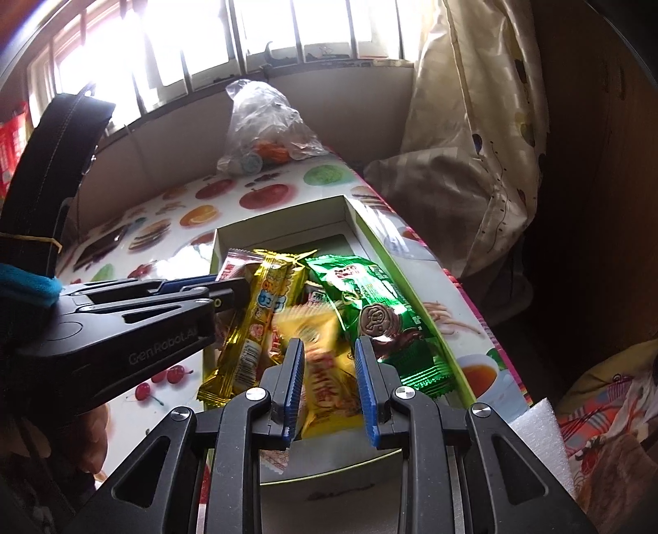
How much more distant than the gold wafer bar near (255, 325) is the box near (284, 214)?
A. 1.0 inches
B. 2.0 inches
C. 8.3 inches
D. 4.1 inches
=> D. 4.1 inches
Tell me the distance between the camera and the green Milo packet near (370, 304).
A. 5.8 inches
B. 9.2 inches
=> A. 5.8 inches
Say the depth of the surface at (483, 237).
A. 55.1 inches
B. 17.6 inches
C. 97.4 inches
D. 31.1 inches
=> B. 17.6 inches
how much deeper in the frame is the surface at (413, 364) than the surface at (116, 315)
A. 1.1 inches
B. 2.3 inches
=> B. 2.3 inches
What distance separates the surface at (196, 160) from the camera?
A. 20.5 inches
B. 39.4 inches
=> A. 20.5 inches
How far is the surface at (171, 369) from me, looking through this camera?
A. 1.7 inches
B. 7.1 inches
C. 2.7 inches
D. 4.4 inches
=> B. 7.1 inches
how much farther is the surface at (462, 192) compared to the surface at (231, 254)
A. 11.5 inches
B. 20.8 inches
=> A. 11.5 inches
Give the 3D distance separating the gold wafer bar near (255, 325) and the box near (284, 214).
A. 8.0 inches
B. 5.7 inches
=> B. 5.7 inches
